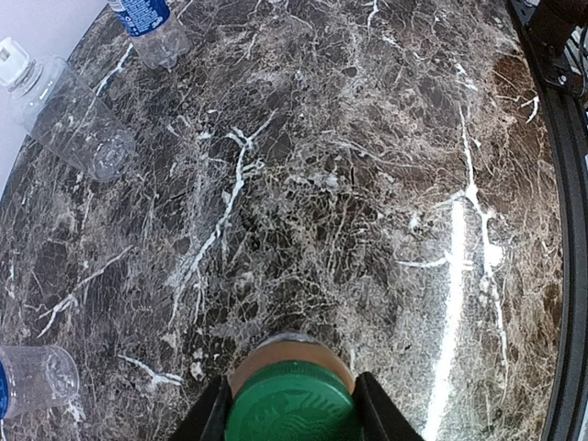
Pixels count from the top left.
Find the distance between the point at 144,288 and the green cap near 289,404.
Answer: It comes to 0.234 m.
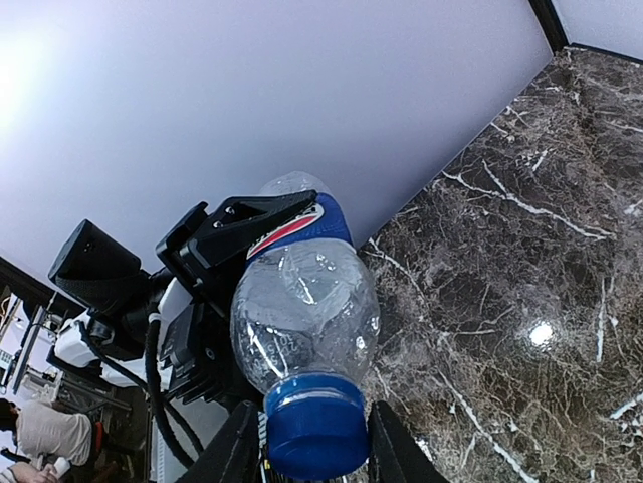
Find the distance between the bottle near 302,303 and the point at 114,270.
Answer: It comes to 0.177 m.
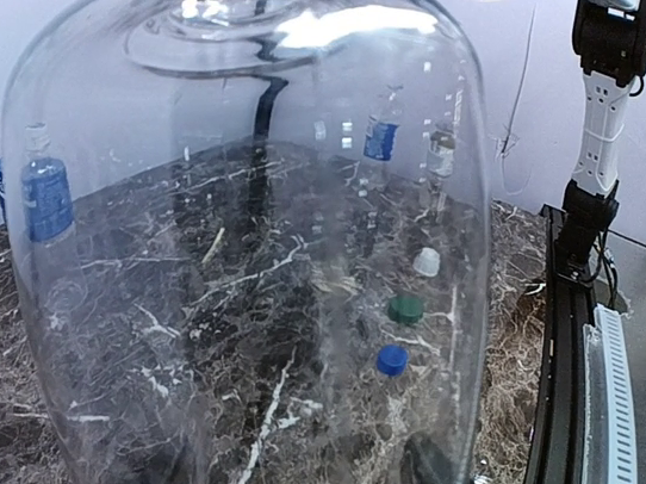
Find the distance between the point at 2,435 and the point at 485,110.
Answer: It comes to 0.929 m.
